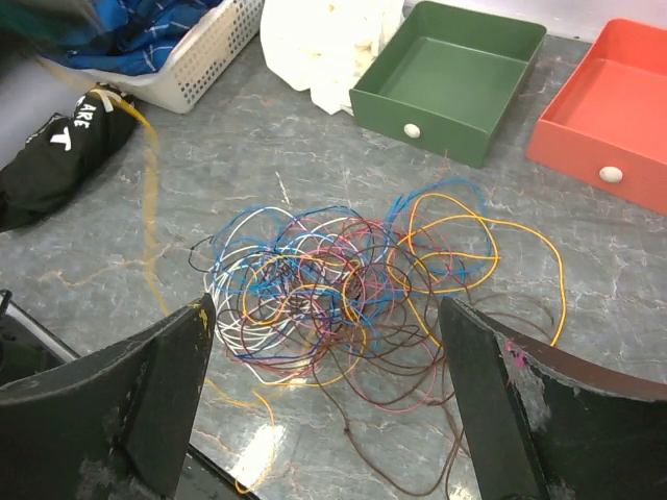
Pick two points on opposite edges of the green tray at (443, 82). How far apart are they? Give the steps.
True size ≈ 18.6 cm
Edge pixels: (382, 51), (512, 98)
Apparent size = √((512 − 382)² + (98 − 51)²) = 138 px
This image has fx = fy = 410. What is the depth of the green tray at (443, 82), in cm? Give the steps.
Distance = focal length × true size ÷ apparent size = 410 × 18.6 ÷ 138 = 55.3 cm
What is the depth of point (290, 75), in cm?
59.2
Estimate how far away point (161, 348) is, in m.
0.103
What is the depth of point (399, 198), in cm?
51.0
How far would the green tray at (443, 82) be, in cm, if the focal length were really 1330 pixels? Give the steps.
Distance = focal length × true size ÷ apparent size = 1330 × 18.6 ÷ 138 = 179.3 cm
